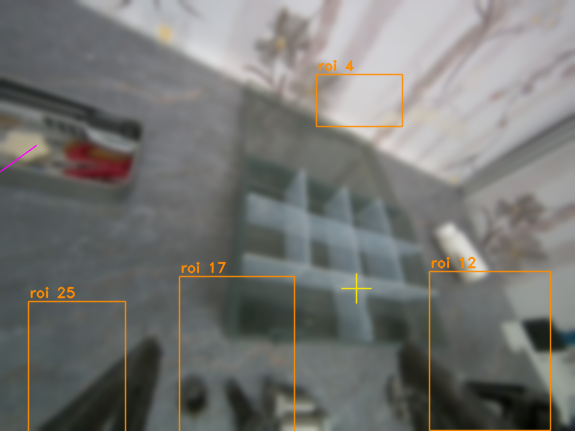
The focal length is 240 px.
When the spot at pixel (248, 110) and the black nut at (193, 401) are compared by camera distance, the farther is the spot at pixel (248, 110).
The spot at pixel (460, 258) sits 48.5 cm from the camera.
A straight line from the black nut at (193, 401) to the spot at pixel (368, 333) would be 17.7 cm long.
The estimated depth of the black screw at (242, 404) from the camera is 20.6 cm.
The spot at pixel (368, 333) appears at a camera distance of 26.0 cm.
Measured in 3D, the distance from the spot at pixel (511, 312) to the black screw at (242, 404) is 64.5 cm.
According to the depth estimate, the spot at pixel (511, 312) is 56.1 cm from the camera.
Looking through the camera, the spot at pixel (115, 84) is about 29.5 cm away.
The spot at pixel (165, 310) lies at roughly 21.7 cm from the camera.
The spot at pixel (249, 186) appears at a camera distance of 32.8 cm.
